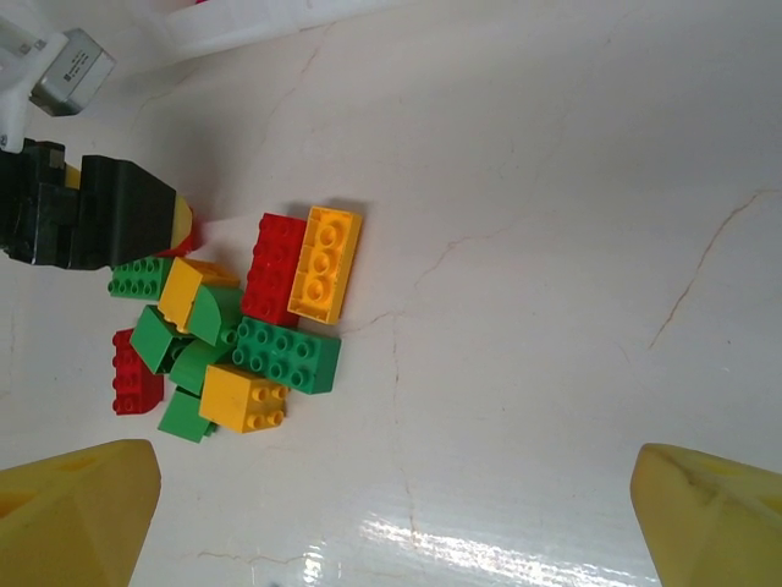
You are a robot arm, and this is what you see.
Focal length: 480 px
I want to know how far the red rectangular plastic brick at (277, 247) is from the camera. Approx. 11.2 inches.
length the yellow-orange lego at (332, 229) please Approx. 2.5 inches.
